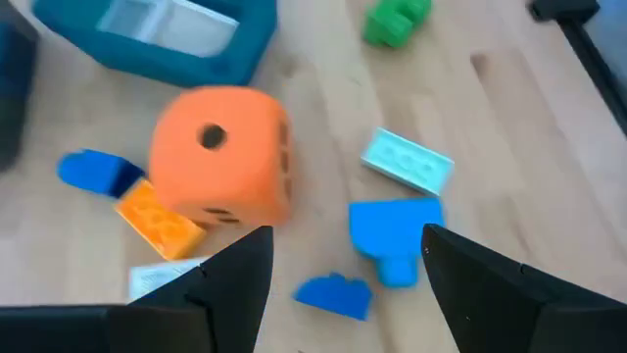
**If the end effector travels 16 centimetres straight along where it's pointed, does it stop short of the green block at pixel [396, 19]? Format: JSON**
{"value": true}

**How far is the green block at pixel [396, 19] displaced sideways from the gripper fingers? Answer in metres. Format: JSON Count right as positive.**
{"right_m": 0.06}

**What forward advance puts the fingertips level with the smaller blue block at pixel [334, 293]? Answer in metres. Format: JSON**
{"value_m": 0.07}

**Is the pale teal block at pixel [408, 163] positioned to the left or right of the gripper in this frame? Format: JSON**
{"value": "right"}

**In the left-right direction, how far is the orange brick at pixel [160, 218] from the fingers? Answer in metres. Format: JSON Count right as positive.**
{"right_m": -0.13}

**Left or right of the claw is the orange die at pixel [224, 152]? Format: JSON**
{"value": "left"}

